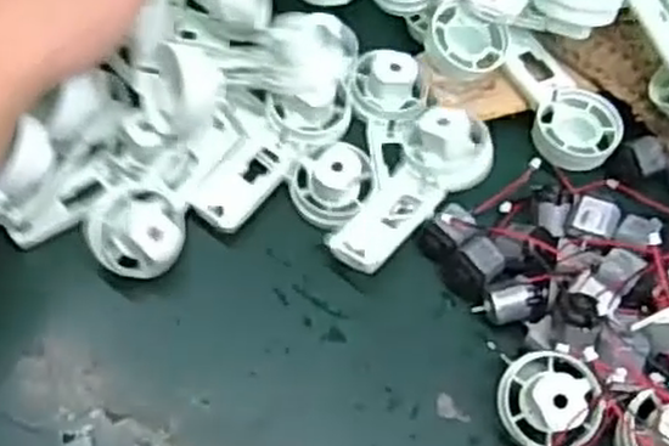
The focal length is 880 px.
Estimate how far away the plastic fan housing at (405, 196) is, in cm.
39.9
